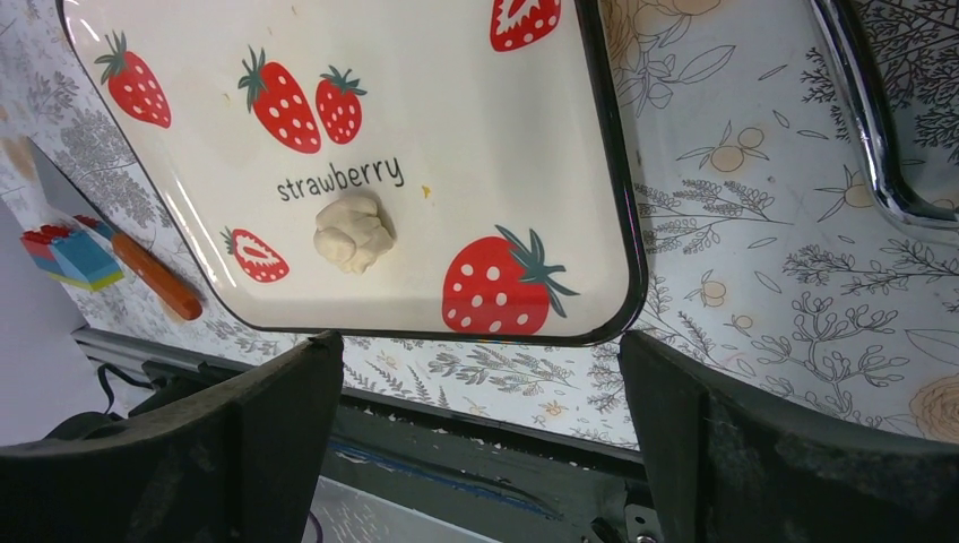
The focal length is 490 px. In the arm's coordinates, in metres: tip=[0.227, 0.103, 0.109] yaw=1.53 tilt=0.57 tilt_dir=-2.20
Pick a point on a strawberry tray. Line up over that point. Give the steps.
Strawberry tray: at (428, 106)
Where the gripper would land: (589, 208)
Gap right in the picture ≈ -0.086 m
Gap up in the picture ≈ 0.037 m
Picture right, in the arm's axes = (cos(yaw), sin(yaw)) = (cos(1.53), sin(1.53)) = (0.041, 0.999)
Picture up, in the arm's axes = (-sin(yaw), cos(yaw)) = (-0.999, 0.041)
Move = gap right · picture right + gap up · picture up = -0.086 · (0.041, 0.999) + 0.037 · (-0.999, 0.041) = (-0.040, -0.084) m
New position = tip + move = (0.227, 0.103) + (-0.040, -0.084) = (0.187, 0.019) m
Length of the move = √((-0.040)² + (-0.084)²) = 0.093 m
Lined up before moving (within 0.02 m)? 0.093 ≥ 0.02, so no
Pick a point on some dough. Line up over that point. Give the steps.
Dough: at (351, 238)
Where the gripper would land: (589, 208)
Gap right in the picture ≈ -0.125 m
Gap up in the picture ≈ -0.033 m
Picture right, in the arm's axes = (cos(yaw), sin(yaw)) = (cos(1.53), sin(1.53)) = (0.041, 0.999)
Picture up, in the arm's axes = (-sin(yaw), cos(yaw)) = (-0.999, 0.041)
Move = gap right · picture right + gap up · picture up = -0.125 · (0.041, 0.999) + (-0.033) · (-0.999, 0.041) = (0.028, -0.126) m
New position = tip + move = (0.227, 0.103) + (0.028, -0.126) = (0.255, -0.023) m
Length of the move = √(0.028² + (-0.126)²) = 0.129 m
Lined up before moving (within 0.02 m)? 0.129 ≥ 0.02, so no
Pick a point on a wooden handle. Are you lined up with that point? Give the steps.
Wooden handle: at (171, 289)
Where the gripper would land: (589, 208)
Gap right in the picture ≈ -0.376 m
Gap up in the picture ≈ -0.154 m
Picture right, in the arm's axes = (cos(yaw), sin(yaw)) = (cos(1.53), sin(1.53)) = (0.041, 0.999)
Picture up, in the arm's axes = (-sin(yaw), cos(yaw)) = (-0.999, 0.041)
Move = gap right · picture right + gap up · picture up = -0.376 · (0.041, 0.999) + (-0.154) · (-0.999, 0.041) = (0.138, -0.382) m
New position = tip + move = (0.227, 0.103) + (0.138, -0.382) = (0.365, -0.279) m
Length of the move = √(0.138² + (-0.382)²) = 0.406 m
Lined up (within 0.02 m)? 0.406 ≥ 0.02, so no
